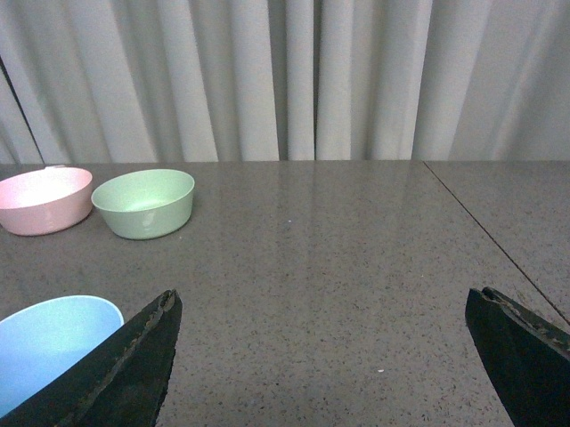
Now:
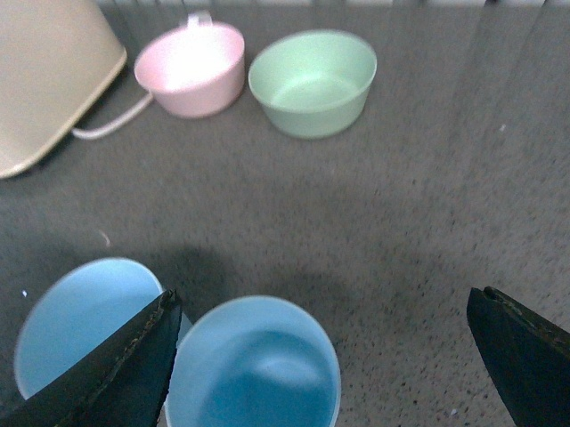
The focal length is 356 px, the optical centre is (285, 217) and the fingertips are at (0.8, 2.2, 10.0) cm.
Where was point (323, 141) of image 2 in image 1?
[156, 240]
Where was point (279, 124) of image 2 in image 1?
[118, 229]
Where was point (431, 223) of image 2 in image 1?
[238, 280]
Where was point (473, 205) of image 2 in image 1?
[269, 266]
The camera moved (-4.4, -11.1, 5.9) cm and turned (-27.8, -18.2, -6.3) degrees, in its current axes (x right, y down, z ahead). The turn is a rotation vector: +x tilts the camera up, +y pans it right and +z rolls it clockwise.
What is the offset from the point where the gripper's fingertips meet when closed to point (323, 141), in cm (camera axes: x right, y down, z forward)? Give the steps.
Match in image 1: (156, 240)
Lens distortion: small
Without the rotation = (156, 240) rotated by (27.8, 18.2, 6.3) degrees = (278, 52)
Disparity in y = 52 - 141 = -89 px
Pixels from centre = 52 - 217 = -165 px
Depth = (focal length × move down - pixels from centre × move ahead) / disparity = (356 × (-11.1) - (-165) × 5.9) / (-89) = (-3951.6 - (-973.5)) / (-89) = -2978.1 / (-89) = 33.5 cm
Right of the camera = (x - centre x) × depth / focal length = (323 - 285) × 33.5 / 356 = 3.6 cm
Down from the camera = (y - centre y) × depth / focal length = (141 - 217) × 33.5 / 356 = -7.2 cm
From the fingertips = (right, down, depth) - fingertips = (3.6, -7.2, 33.5) - (0.8, 2.2, 10.0) = (2.8, -9.4, 23.5) cm
Would the fingertips close on that exact spot? no
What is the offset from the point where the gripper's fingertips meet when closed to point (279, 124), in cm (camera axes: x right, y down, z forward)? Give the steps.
Match in image 1: (118, 229)
Lens distortion: small
Without the rotation = (118, 229) rotated by (27.8, 18.2, 6.3) degrees = (242, 37)
Disparity in y = 37 - 124 = -87 px
Pixels from centre = 37 - 217 = -180 px
Depth = (focal length × move down - pixels from centre × move ahead) / disparity = (356 × (-11.1) - (-180) × 5.9) / (-87) = (-3951.6 - (-1062)) / (-87) = -2889.6 / (-87) = 33.2 cm
Right of the camera = (x - centre x) × depth / focal length = (279 - 285) × 33.2 / 356 = -0.6 cm
Down from the camera = (y - centre y) × depth / focal length = (124 - 217) × 33.2 / 356 = -8.7 cm
From the fingertips = (right, down, depth) - fingertips = (-0.6, -8.7, 33.2) - (0.8, 2.2, 10.0) = (-1.4, -10.9, 23.2) cm
Would the fingertips close on that exact spot? no
